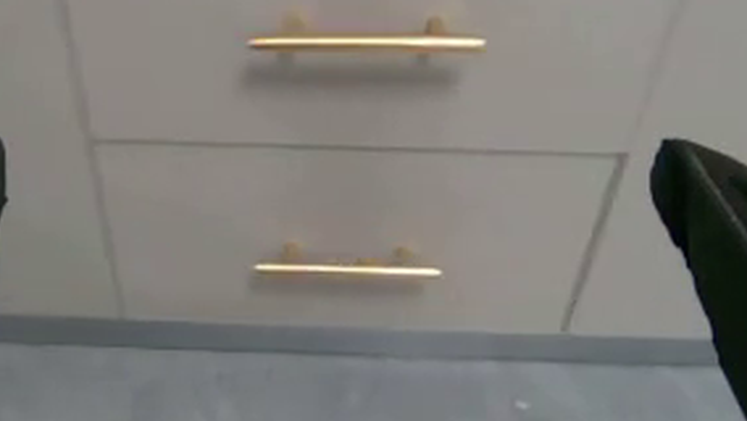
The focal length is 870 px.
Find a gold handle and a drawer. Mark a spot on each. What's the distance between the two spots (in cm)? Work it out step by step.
Gold handle: pixel (295, 40), depth: about 57.1 cm
Drawer: pixel (490, 214), depth: about 68.0 cm
Gap across the image: about 19.6 cm
Depth gap = 68.0 - 57.1 = 10.9 cm
Total distance = sqrt(gap across the image^2 + depth gap^2) = sqrt(19.6^2 + 10.9^2) = 22.4 cm
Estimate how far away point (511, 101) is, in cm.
60.8
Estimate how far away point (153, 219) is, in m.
0.704
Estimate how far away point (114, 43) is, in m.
0.593
